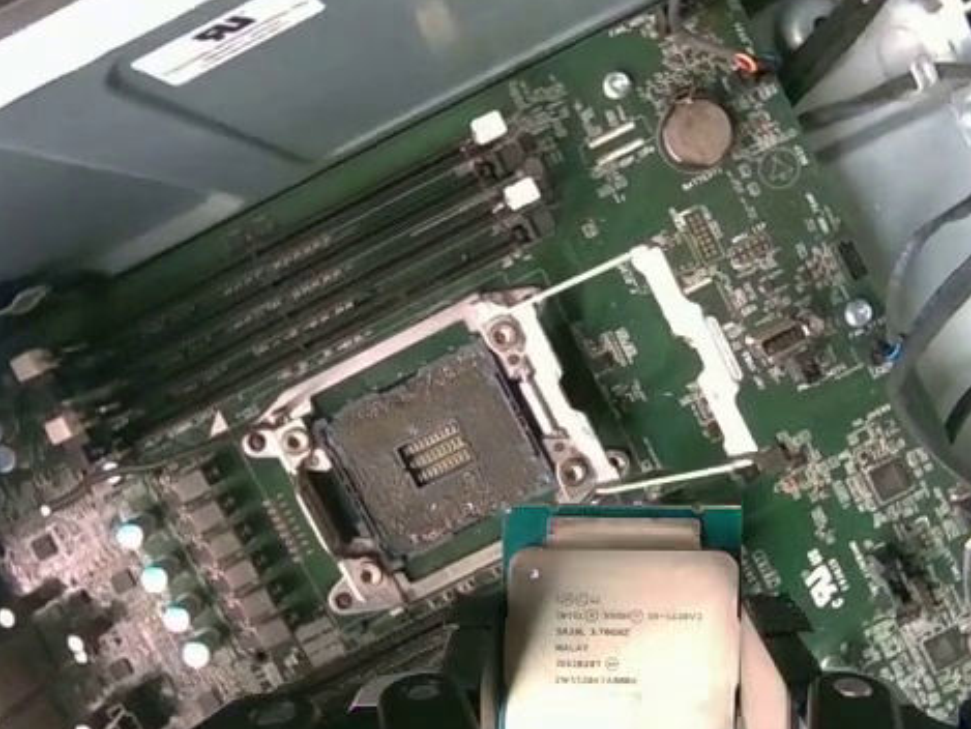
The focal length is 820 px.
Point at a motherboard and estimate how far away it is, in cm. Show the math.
Pixel: (232, 473)
Opposite edges: (48, 694), (880, 327)
Span in the image = √((880 − 48)² + (694 − 327)²) = 909 px
True span ≈ 28.6 cm
Depth = focal length × true span ÷ span in the image = 820 × 28.6 ÷ 909 = 25.8 cm
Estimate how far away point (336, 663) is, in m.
0.257
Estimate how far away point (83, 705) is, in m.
0.257
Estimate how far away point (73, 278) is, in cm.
24.4
